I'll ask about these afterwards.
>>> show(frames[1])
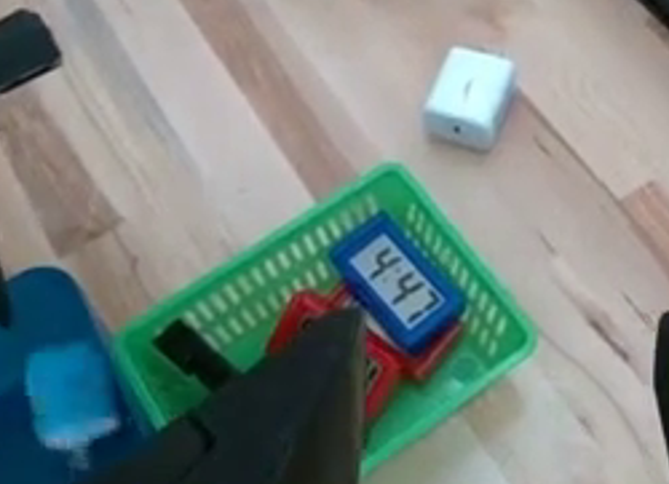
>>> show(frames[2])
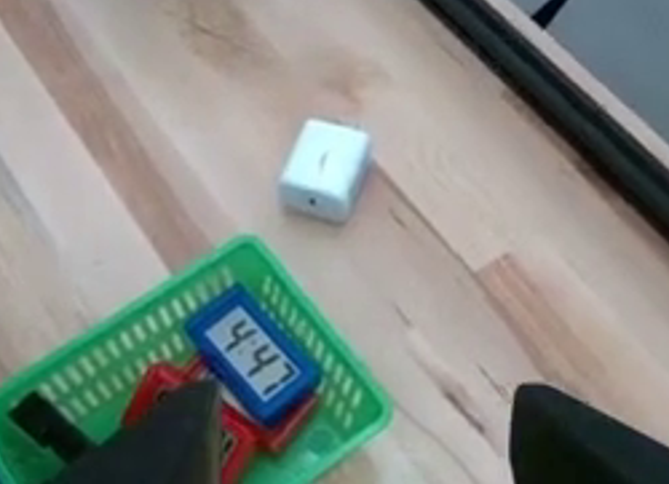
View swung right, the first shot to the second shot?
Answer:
yes
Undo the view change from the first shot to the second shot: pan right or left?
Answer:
left
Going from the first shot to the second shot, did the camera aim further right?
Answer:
yes
